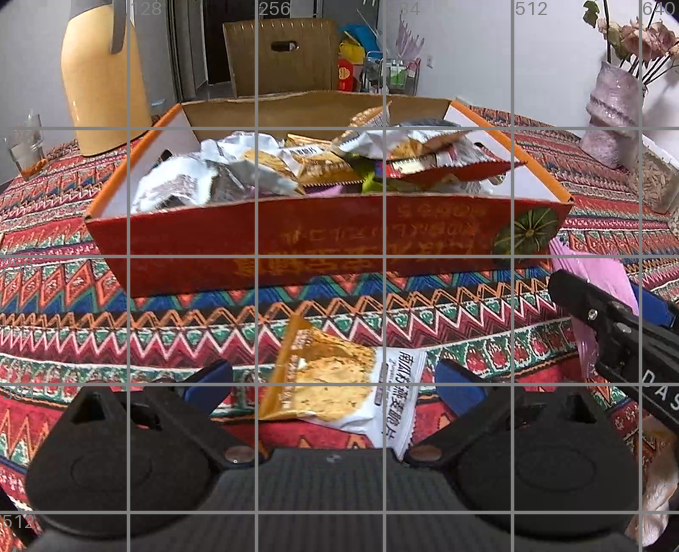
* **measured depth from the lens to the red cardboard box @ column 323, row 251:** 18.3 centimetres
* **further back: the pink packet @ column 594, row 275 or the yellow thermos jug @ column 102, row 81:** the yellow thermos jug
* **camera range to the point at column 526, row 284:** 21.6 centimetres
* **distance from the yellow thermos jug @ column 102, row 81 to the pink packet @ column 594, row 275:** 58.6 centimetres
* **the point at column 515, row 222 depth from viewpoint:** 18.4 centimetres
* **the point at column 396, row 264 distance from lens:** 20.1 centimetres
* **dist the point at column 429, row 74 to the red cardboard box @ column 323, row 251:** 186.1 centimetres
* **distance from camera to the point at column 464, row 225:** 18.0 centimetres
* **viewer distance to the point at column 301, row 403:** 13.9 centimetres
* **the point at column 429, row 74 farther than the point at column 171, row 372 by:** 133.8 centimetres
